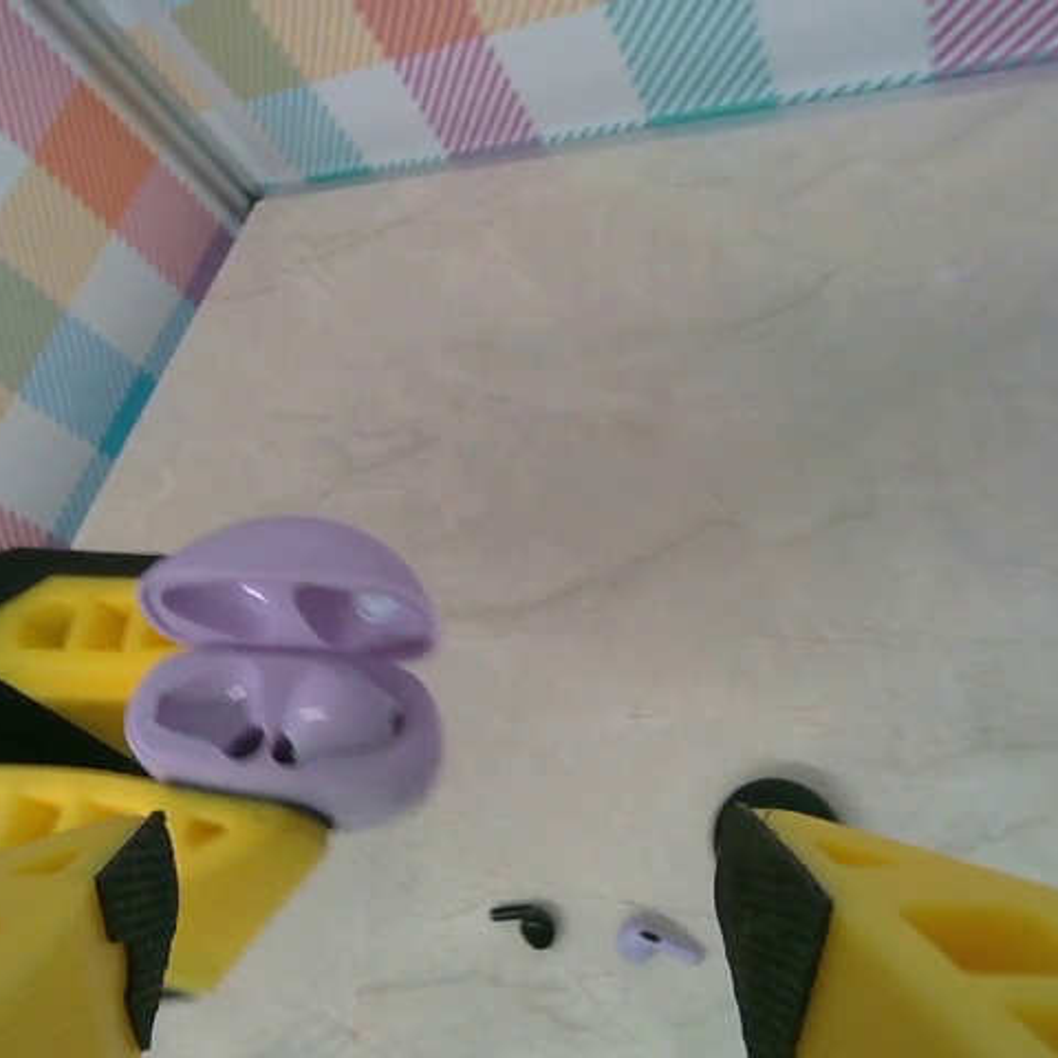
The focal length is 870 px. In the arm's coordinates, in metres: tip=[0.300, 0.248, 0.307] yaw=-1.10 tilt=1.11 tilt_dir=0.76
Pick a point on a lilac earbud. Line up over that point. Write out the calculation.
Lilac earbud: at (649, 935)
Going straight down, the gripper lands at: (845, 1017)
Offset right in the picture ≈ -0.064 m
Offset up in the picture ≈ 0.030 m
Picture right, in the arm's axes = (cos(yaw), sin(yaw)) = (cos(-1.10), sin(-1.10)) = (0.454, -0.891)
Picture up, in the arm's axes = (-sin(yaw), cos(yaw)) = (0.891, 0.454)
Move = offset right × picture right + offset up × picture up = -0.064 × (0.454, -0.891) + 0.030 × (0.891, 0.454) = (-0.002, 0.071) m
Goal = tip + move = (0.300, 0.248) + (-0.002, 0.071) = (0.298, 0.319) m
Distance to move = √((-0.002)² + 0.071²) = 0.071 m
Lined up before the move (within 0.02 m)? 0.071 ≥ 0.02, so no
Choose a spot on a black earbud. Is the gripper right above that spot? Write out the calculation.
Black earbud: at (536, 920)
Going straight down, the gripper lands at: (845, 1017)
Offset right in the picture ≈ -0.114 m
Offset up in the picture ≈ 0.041 m
Picture right, in the arm's axes = (cos(yaw), sin(yaw)) = (cos(-1.10), sin(-1.10)) = (0.454, -0.891)
Picture up, in the arm's axes = (-sin(yaw), cos(yaw)) = (0.891, 0.454)
Move = offset right × picture right + offset up × picture up = -0.114 × (0.454, -0.891) + 0.041 × (0.891, 0.454) = (-0.015, 0.120) m
Goal = tip + move = (0.300, 0.248) + (-0.015, 0.120) = (0.285, 0.368) m
Distance to move = √((-0.015)² + 0.120²) = 0.121 m
Lined up (within 0.02 m)? 0.121 ≥ 0.02, so no
